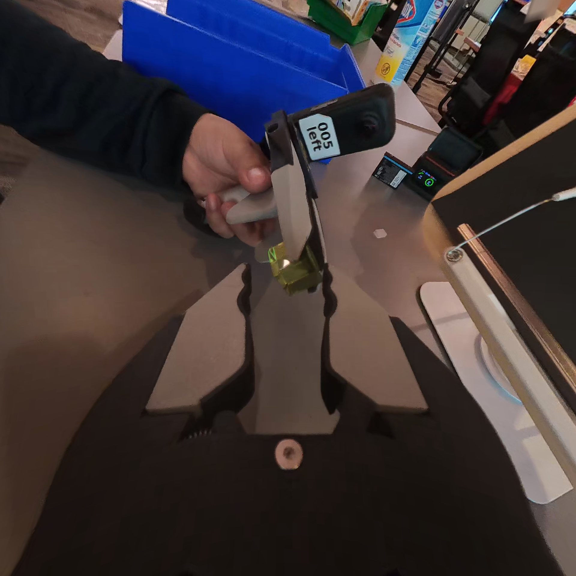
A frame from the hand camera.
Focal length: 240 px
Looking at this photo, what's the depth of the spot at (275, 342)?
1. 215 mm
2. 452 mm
1
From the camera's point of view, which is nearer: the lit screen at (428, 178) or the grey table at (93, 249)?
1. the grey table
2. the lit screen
1
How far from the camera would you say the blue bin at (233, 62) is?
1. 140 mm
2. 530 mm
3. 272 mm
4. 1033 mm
3
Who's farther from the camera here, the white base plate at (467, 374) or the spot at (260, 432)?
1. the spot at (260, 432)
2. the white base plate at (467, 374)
2
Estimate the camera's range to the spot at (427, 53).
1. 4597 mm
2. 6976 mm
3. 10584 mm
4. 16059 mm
1
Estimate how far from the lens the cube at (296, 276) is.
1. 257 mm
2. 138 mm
2
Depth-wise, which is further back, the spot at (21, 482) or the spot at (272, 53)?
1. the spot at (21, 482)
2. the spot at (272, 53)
2
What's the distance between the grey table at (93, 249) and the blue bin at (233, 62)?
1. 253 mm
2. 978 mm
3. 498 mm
1
